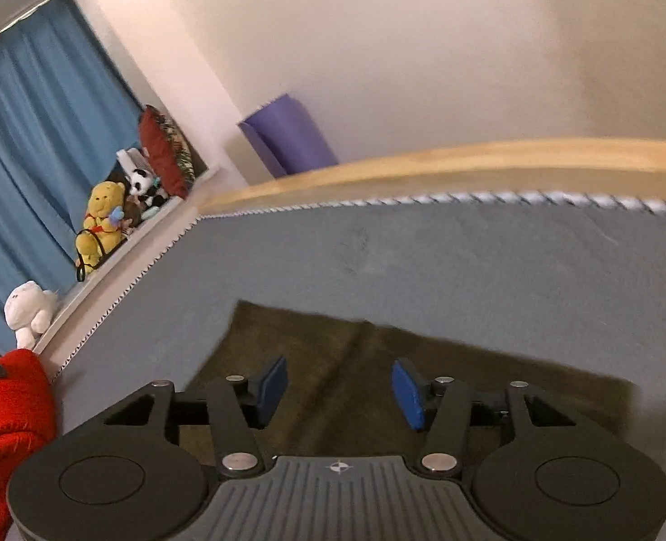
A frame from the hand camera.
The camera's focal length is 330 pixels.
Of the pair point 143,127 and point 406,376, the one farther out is point 143,127.
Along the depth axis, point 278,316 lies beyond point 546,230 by one hundred fifty-three millimetres.
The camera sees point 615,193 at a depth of two hundred fifty millimetres.
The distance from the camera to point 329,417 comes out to two hundred eighty-three millimetres.
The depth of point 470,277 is three hundred eighteen millimetres.
